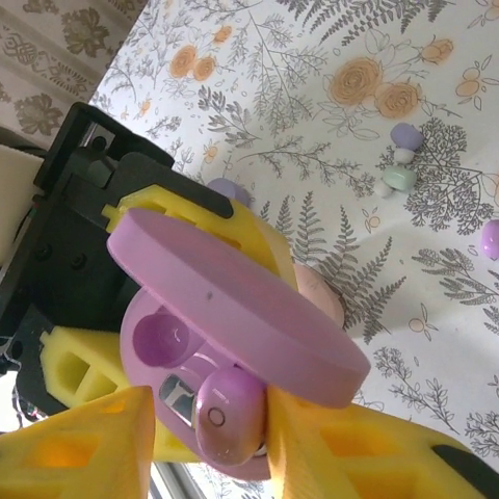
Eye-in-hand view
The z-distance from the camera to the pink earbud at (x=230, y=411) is 3.4 inches.
